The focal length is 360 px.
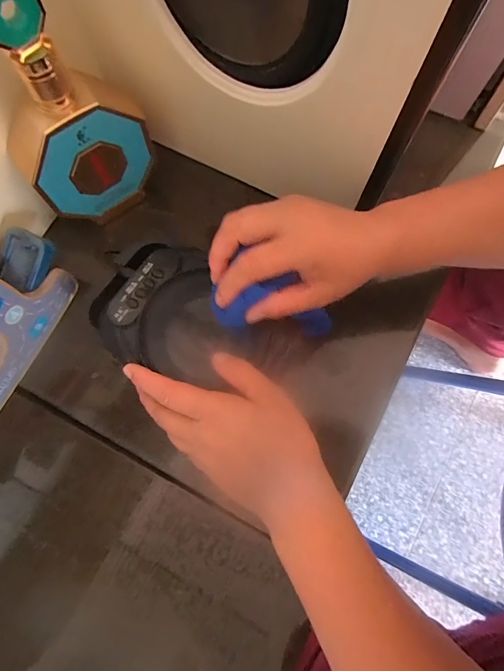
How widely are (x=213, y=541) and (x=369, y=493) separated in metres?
0.470

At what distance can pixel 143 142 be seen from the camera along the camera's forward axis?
0.378 m

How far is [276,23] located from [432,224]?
0.225m

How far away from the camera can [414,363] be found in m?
0.792

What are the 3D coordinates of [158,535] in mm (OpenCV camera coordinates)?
(-95, 203, 356)

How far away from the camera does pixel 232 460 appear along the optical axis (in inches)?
9.91

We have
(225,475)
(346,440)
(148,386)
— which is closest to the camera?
(225,475)

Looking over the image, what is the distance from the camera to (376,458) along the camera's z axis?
741 mm

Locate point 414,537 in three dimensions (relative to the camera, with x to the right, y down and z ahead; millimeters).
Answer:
(313, 391, 695)

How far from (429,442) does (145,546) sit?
0.606 m

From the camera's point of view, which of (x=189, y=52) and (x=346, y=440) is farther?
(x=346, y=440)

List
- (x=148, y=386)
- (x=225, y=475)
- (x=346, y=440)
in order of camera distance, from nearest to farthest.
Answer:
(x=225, y=475) → (x=148, y=386) → (x=346, y=440)

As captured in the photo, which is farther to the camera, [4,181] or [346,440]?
[346,440]

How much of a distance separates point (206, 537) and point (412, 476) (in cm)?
53.4

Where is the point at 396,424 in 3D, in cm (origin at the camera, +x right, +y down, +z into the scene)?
(29.6, 18.4, 74.7)

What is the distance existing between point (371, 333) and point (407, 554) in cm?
46.7

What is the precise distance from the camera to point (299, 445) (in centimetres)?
24.3

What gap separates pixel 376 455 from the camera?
0.742m

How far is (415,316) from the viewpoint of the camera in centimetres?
51.2

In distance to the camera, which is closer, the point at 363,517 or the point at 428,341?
the point at 363,517

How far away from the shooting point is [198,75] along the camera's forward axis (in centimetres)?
34.2

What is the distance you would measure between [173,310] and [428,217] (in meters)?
0.224

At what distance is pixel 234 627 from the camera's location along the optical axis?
13.33 inches
